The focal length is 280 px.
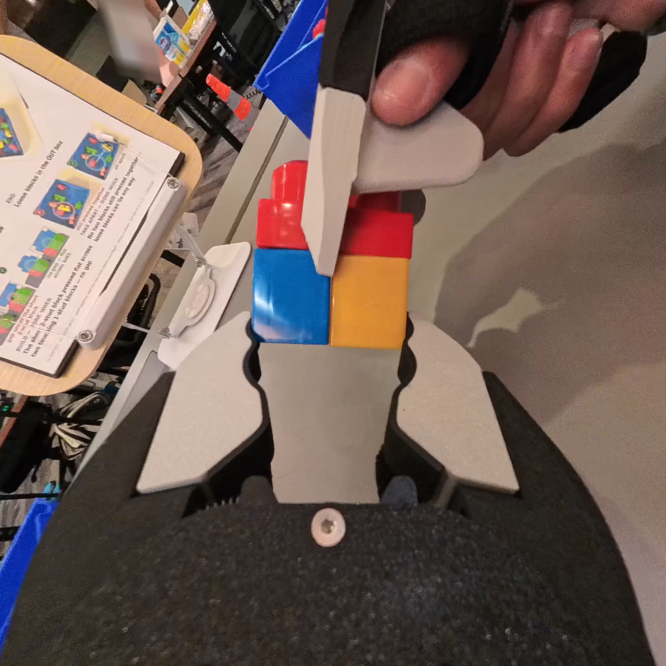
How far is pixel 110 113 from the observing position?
1.043 ft

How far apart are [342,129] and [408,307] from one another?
0.514 feet

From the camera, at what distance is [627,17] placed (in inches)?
4.07

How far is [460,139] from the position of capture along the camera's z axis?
0.313ft

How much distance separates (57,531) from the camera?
52 mm

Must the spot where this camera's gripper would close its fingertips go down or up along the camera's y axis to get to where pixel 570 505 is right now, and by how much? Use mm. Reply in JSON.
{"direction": "down", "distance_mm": 44}

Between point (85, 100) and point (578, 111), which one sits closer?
point (578, 111)

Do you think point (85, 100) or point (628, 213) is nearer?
point (628, 213)

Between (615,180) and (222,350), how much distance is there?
9.60 inches

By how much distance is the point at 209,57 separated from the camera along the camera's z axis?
7.178 feet

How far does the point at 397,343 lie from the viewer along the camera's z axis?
11.4 centimetres

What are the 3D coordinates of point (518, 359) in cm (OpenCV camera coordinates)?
(11.0, 1.6, 16.6)

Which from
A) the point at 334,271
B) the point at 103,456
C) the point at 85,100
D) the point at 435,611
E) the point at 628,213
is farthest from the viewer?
the point at 85,100

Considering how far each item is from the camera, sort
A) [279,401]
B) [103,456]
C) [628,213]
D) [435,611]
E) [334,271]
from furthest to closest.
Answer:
[279,401] → [628,213] → [334,271] → [103,456] → [435,611]

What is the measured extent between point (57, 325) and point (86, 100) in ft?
0.83

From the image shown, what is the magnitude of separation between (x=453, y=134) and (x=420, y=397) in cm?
8.9

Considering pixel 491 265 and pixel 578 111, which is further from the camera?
pixel 491 265

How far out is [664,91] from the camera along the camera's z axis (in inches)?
6.75

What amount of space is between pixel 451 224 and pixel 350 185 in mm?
171

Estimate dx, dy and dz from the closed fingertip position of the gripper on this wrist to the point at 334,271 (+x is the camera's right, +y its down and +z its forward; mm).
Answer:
(2, -15, -30)

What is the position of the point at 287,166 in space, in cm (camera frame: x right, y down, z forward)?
(-1.8, -6.8, 11.4)

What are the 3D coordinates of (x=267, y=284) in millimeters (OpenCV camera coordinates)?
(-26, -19, 112)

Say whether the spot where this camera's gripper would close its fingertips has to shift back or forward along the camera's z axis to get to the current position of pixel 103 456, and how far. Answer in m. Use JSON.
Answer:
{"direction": "back", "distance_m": 0.079}

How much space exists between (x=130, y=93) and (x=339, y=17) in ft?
12.53

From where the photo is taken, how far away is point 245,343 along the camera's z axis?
0.10 meters

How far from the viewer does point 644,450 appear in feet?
0.41

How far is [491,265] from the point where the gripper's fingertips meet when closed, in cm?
13.0
